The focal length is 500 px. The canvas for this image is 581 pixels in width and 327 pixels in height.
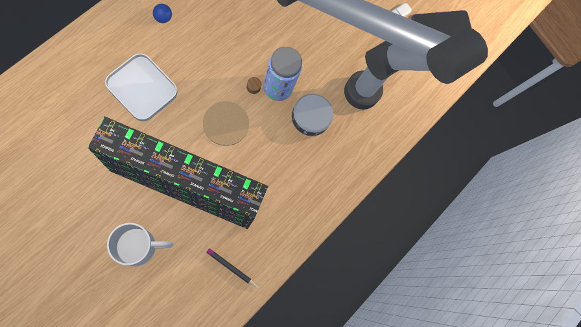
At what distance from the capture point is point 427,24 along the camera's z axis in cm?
115.7

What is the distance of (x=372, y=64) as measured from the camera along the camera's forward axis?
3.036 ft

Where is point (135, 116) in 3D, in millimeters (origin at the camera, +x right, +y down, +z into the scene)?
(-311, -94, 1001)

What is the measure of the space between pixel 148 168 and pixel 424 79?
0.654 m

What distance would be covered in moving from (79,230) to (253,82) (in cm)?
45.1

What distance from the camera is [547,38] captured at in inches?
68.11

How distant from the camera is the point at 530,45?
2.260m

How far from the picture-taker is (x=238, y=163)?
1025 millimetres

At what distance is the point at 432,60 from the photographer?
2.498 ft

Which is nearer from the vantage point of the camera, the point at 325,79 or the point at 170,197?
the point at 170,197

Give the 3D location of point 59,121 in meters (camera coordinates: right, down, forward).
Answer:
(-0.458, -0.083, 0.991)

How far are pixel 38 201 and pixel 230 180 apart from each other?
401 millimetres

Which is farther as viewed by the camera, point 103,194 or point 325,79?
point 325,79

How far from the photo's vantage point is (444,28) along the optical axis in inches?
45.73

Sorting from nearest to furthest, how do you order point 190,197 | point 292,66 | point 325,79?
point 190,197 → point 292,66 → point 325,79

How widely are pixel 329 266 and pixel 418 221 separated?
406 millimetres

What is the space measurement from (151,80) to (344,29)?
0.442 metres

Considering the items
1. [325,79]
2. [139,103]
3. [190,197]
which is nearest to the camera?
[190,197]

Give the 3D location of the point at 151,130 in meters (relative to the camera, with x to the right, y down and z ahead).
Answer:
(-0.283, -0.068, 1.014)

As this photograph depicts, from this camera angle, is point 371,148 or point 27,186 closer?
point 27,186

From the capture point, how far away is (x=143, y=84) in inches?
40.55

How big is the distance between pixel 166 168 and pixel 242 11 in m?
0.457

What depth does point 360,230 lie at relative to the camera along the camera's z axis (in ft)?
6.393
